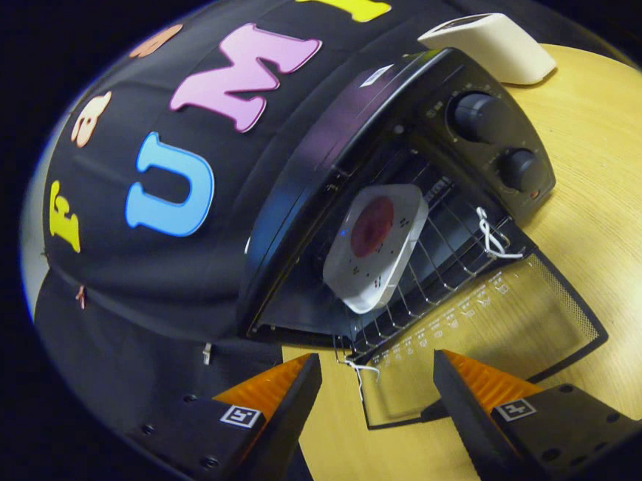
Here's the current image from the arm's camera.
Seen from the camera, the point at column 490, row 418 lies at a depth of 4.6 cm.
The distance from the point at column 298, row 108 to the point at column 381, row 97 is 55.9 cm.
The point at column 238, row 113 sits 55.3 cm from the camera.
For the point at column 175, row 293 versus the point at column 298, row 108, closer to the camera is the point at column 298, row 108.
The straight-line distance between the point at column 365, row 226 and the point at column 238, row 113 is 55.6 cm.
